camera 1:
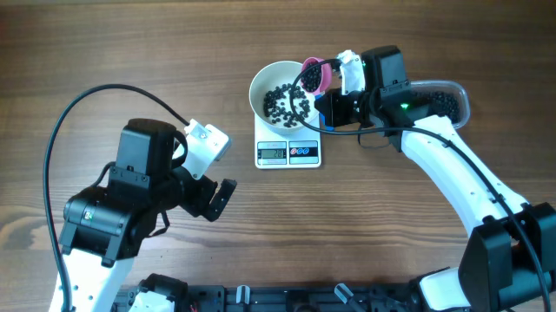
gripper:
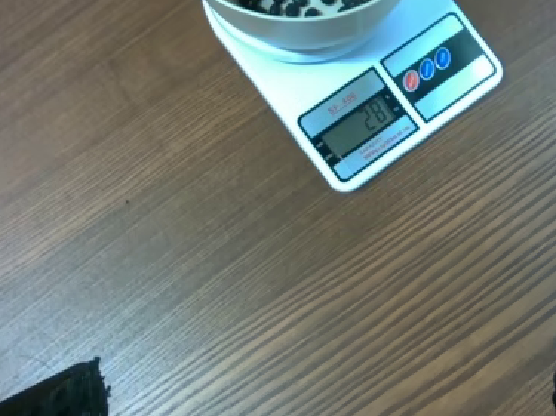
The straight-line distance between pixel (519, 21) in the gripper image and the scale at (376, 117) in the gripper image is 14.4 cm.
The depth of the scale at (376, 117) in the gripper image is 32.9 cm.
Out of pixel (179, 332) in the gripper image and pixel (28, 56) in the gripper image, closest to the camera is pixel (179, 332) in the gripper image.
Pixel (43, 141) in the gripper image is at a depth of 37.5 cm.
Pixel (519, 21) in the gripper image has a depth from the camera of 35.0 cm.
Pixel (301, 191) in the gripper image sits 34.4 cm from the camera.
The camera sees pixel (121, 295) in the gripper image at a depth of 34.4 cm.
